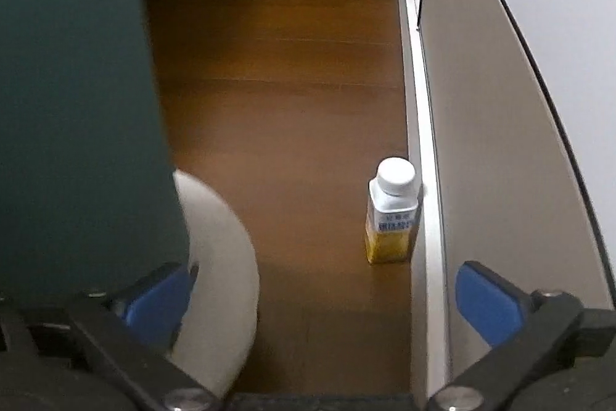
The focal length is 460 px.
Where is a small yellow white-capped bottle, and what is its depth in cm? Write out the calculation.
Pixel: (393, 213)
Opposite edges: (367, 209), (420, 213)
Size in the image = √((420 − 367)² + (213 − 209)²) = 53 px
True size ≈ 5.6 cm
Distance from the camera = focal length × true size / size in the image = 460 × 5.6 / 53 = 48.6 cm
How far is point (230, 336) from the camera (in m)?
0.300
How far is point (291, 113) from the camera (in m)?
0.709
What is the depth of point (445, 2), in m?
0.465
